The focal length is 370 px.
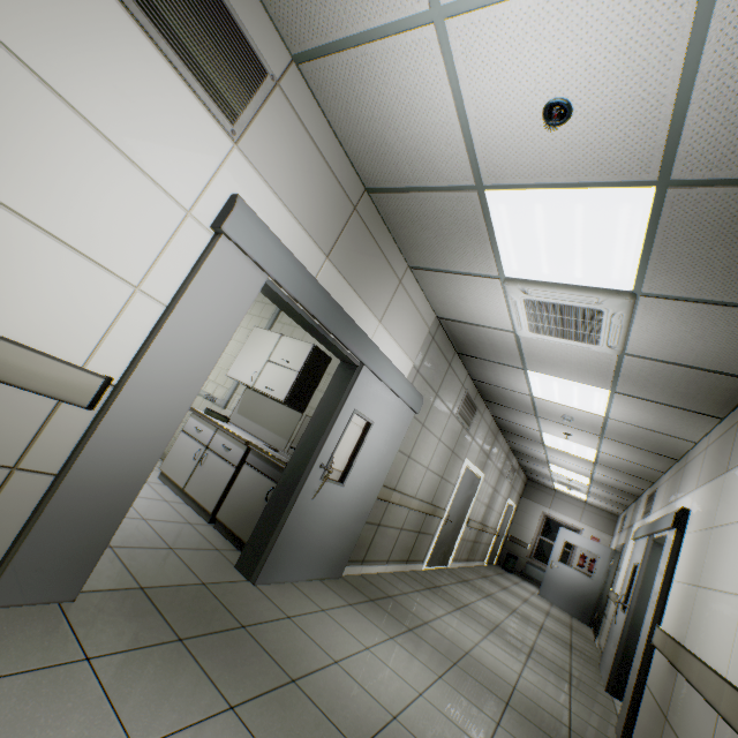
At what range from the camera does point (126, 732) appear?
1453 mm

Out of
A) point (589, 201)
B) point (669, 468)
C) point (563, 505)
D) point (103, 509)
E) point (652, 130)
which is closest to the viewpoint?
point (652, 130)

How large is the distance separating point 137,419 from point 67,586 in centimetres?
93

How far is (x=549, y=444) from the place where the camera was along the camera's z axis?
7887 millimetres

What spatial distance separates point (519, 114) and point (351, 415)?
2.62 metres

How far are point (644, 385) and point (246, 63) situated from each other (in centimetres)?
445

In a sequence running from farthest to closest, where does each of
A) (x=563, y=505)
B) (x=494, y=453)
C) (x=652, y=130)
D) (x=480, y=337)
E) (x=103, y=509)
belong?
(x=563, y=505) → (x=494, y=453) → (x=480, y=337) → (x=103, y=509) → (x=652, y=130)

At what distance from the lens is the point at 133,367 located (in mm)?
1946

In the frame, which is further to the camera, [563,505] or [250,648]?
[563,505]

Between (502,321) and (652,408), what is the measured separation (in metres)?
2.11

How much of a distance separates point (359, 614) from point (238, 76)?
431 centimetres

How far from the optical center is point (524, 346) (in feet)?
14.1

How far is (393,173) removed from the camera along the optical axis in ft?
8.98

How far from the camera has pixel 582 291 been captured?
2.94 meters

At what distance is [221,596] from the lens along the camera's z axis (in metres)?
2.71

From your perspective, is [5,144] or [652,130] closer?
[5,144]

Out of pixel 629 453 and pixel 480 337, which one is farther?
pixel 629 453

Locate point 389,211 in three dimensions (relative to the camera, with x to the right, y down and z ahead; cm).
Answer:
(17, -135, 317)

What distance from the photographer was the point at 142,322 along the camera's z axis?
1.98 m

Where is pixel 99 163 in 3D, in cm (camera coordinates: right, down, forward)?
(-122, -93, 167)

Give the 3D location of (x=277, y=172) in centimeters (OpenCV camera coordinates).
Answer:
(-59, -127, 238)

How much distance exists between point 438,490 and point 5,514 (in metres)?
5.74

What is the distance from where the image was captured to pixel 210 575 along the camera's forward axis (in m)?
2.92
